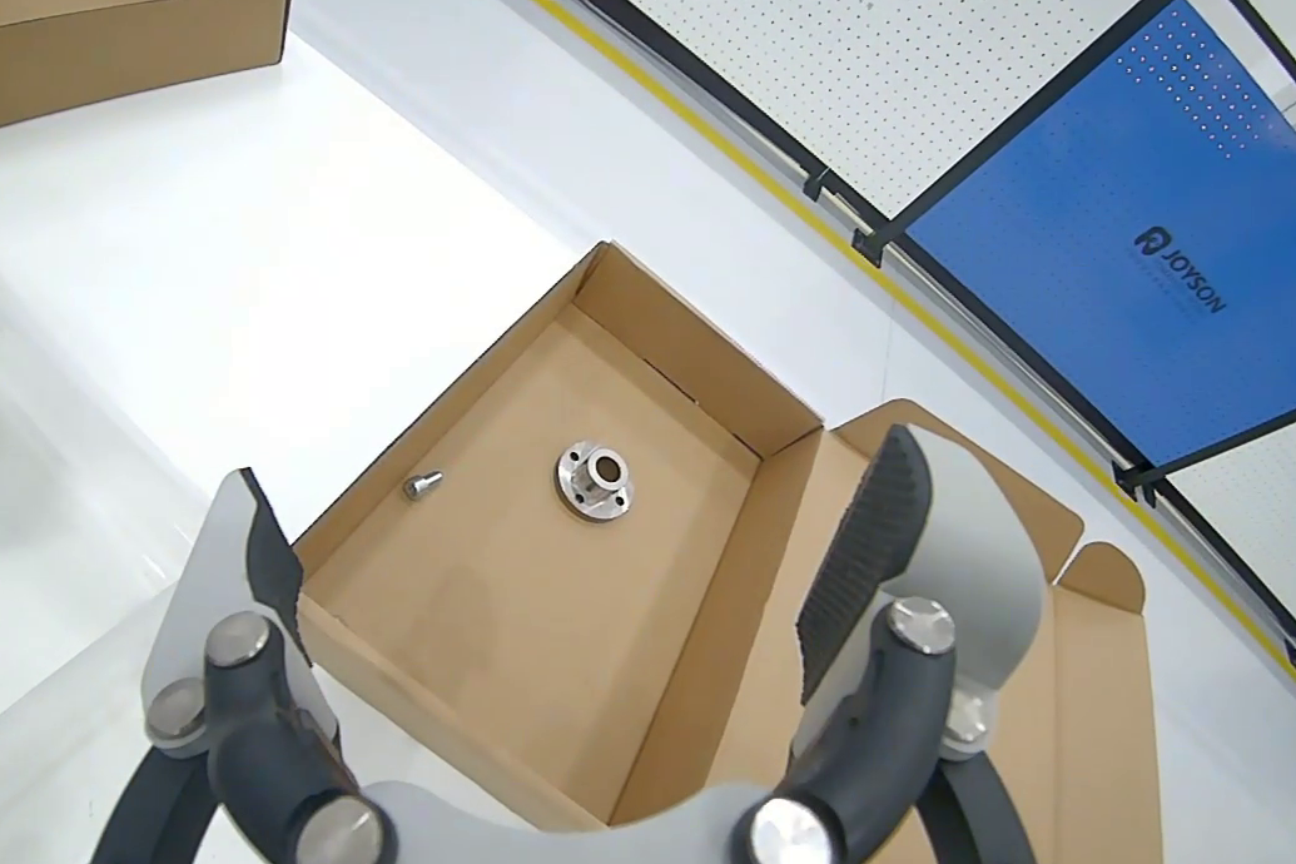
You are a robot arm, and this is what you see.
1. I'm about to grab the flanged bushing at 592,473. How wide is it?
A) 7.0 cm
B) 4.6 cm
B
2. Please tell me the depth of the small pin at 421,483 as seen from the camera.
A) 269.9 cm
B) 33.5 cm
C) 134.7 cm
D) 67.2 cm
B
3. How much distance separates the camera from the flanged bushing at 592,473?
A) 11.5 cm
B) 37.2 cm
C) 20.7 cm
B
